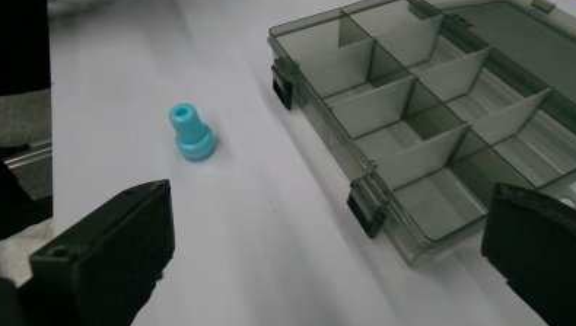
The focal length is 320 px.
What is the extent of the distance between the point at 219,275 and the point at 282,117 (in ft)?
0.412

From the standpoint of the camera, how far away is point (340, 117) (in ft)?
0.663

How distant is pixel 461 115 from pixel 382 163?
10.9 cm

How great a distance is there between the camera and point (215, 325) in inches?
6.46

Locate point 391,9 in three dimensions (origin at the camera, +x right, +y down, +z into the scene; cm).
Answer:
(9.0, -13.4, 27.3)

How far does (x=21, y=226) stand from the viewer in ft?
1.342

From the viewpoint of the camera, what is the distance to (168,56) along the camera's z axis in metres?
0.306

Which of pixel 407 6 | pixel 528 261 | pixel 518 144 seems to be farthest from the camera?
pixel 407 6

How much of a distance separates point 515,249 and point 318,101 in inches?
5.65

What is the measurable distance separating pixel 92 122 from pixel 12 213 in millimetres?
284

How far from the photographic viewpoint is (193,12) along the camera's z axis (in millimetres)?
352

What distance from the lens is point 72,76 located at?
298 mm

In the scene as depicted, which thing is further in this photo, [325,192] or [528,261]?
[325,192]

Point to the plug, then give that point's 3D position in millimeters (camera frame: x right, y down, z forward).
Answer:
(190, 131), at (-64, -21, 209)

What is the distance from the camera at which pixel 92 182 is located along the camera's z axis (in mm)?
224

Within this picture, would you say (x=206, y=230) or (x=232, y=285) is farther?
(x=206, y=230)

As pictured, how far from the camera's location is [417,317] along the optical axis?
15.8 cm

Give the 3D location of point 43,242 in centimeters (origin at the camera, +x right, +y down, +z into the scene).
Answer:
(-23.9, 7.8, 31.2)
